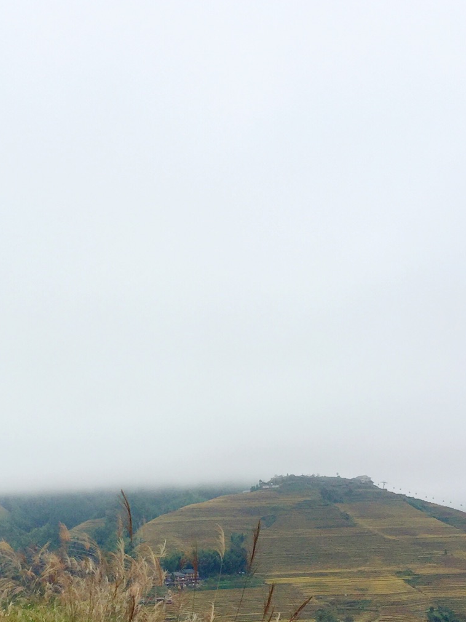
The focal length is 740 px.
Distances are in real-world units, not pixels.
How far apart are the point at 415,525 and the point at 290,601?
72.9 m

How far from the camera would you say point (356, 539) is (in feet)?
204

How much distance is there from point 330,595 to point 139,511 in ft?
138

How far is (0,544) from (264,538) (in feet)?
9.43

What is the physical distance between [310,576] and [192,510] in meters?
13.6

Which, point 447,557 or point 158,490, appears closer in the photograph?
point 158,490

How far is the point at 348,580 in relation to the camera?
52.7m

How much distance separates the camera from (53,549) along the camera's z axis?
6822mm

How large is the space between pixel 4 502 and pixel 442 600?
42060mm

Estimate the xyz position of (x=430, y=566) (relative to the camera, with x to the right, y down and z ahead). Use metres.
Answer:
(16.36, 21.51, 61.93)

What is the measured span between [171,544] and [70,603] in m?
0.97

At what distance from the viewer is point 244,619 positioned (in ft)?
14.9

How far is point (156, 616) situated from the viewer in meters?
4.91

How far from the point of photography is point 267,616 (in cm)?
381

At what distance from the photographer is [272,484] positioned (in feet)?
229

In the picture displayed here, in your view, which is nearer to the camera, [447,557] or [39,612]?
[39,612]

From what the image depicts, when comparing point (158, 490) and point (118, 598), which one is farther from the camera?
point (158, 490)

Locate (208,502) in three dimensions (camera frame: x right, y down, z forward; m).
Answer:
(-1.47, 11.44, 43.04)

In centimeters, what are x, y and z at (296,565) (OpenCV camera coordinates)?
(455, 1834, 5223)

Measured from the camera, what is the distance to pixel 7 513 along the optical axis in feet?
45.6

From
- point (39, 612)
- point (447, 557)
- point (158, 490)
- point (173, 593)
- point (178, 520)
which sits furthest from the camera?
point (447, 557)

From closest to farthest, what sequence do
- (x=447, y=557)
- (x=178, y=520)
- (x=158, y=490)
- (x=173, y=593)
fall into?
1. (x=173, y=593)
2. (x=178, y=520)
3. (x=158, y=490)
4. (x=447, y=557)

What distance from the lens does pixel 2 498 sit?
67.5ft
